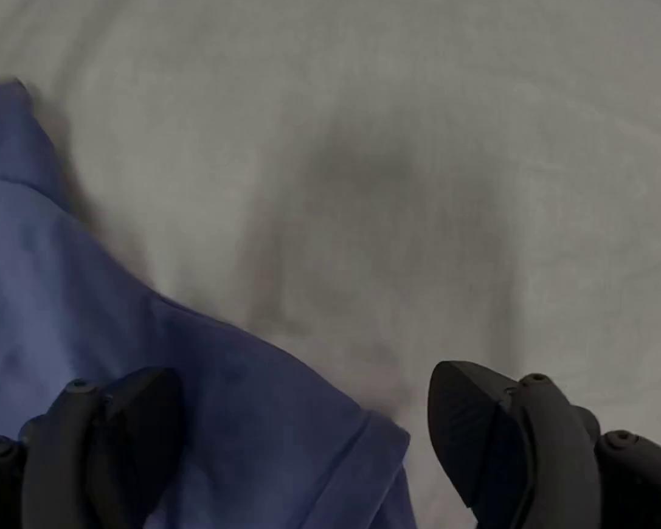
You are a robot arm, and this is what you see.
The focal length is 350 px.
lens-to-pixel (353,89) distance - 6.0 inches
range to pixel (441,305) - 5.1 inches
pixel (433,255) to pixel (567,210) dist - 3.1 inches
